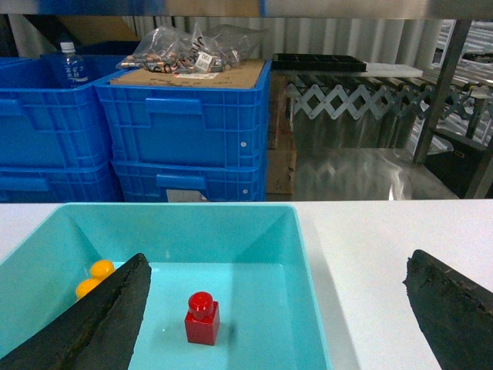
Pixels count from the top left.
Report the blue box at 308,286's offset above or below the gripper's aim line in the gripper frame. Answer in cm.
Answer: Down 15.3 cm
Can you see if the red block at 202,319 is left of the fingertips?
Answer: Yes
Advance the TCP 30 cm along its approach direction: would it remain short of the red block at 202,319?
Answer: No
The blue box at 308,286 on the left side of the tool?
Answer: No
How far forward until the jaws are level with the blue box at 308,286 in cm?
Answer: 13.3 cm
